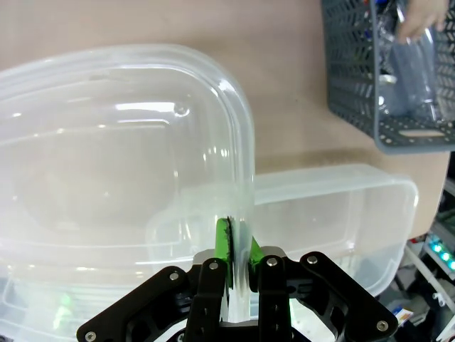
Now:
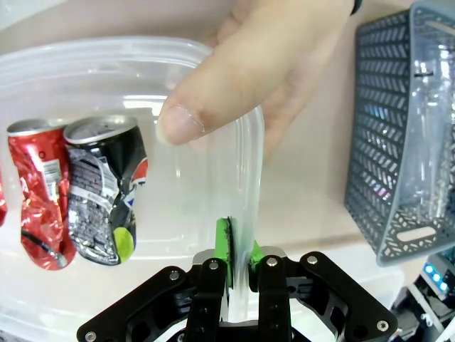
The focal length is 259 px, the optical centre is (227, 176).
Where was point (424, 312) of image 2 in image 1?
[436, 291]
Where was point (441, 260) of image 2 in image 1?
[448, 231]
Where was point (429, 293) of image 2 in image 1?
[438, 275]
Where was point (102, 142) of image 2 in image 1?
moved
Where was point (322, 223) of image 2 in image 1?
[304, 131]
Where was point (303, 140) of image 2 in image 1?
[266, 26]
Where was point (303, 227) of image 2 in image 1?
[282, 135]
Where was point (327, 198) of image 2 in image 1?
[306, 97]
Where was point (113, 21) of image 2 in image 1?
out of view
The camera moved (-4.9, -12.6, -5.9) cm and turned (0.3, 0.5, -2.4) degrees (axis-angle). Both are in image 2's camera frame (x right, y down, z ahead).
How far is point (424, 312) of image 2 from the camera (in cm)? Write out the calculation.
In image 1: (436, 291)
Lens distortion: too large to triangulate
Estimated depth ≈ 117.6 cm
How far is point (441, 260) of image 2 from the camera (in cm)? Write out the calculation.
In image 1: (448, 231)
Lens distortion: too large to triangulate
Estimated depth ≈ 114.4 cm
